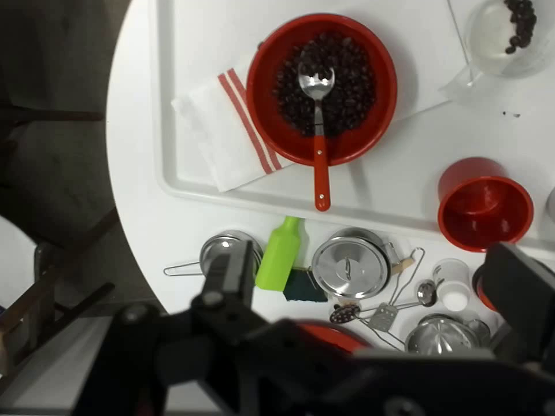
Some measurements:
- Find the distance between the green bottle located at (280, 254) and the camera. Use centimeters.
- 59.7 cm
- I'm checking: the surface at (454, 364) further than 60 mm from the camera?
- Yes
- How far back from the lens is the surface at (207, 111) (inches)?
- 22.1 in
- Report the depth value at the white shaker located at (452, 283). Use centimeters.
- 52.7 cm
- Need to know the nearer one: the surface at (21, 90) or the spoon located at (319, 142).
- The spoon located at (319, 142)
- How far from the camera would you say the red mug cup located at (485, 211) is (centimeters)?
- 51.3 cm
